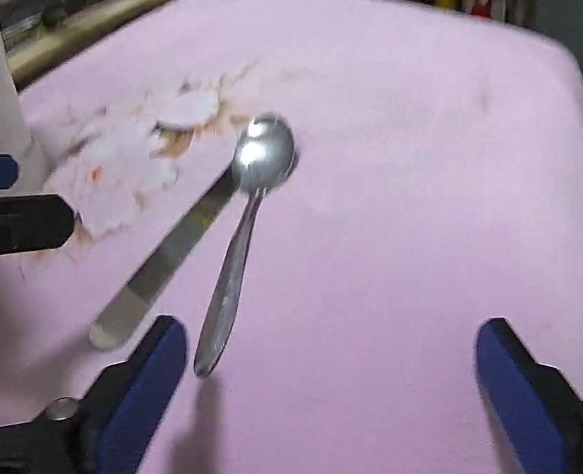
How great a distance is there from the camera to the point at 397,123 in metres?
0.24

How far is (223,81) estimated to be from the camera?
0.984 feet

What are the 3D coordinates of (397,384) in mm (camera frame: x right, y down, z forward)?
(33, 48, 130)

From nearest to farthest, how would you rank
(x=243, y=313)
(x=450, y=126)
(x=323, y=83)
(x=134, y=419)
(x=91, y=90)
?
(x=134, y=419)
(x=243, y=313)
(x=450, y=126)
(x=323, y=83)
(x=91, y=90)

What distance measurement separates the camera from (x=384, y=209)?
18.8 cm

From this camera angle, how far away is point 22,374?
5.79 inches

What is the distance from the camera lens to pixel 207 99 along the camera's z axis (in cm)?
28.5

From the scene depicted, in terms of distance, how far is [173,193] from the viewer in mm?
220

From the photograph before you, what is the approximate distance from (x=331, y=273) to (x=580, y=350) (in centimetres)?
9.9

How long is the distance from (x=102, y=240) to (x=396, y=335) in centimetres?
14.3

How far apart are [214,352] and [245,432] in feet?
0.11

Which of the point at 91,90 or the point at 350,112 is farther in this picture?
the point at 91,90

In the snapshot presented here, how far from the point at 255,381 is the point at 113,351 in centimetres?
5.8

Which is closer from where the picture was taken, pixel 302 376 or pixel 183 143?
pixel 302 376

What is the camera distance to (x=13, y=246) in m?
0.12

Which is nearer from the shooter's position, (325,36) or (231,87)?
(231,87)

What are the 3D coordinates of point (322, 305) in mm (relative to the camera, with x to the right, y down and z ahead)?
(11, 25, 157)

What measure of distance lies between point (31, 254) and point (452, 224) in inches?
8.06

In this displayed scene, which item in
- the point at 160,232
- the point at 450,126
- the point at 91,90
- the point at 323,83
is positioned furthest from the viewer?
the point at 91,90

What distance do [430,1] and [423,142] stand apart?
1.57 metres

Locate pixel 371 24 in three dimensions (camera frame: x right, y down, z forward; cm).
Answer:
(7.1, -19.4, 35.9)

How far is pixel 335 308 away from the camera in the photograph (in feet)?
0.51

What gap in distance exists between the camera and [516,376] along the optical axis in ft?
0.27
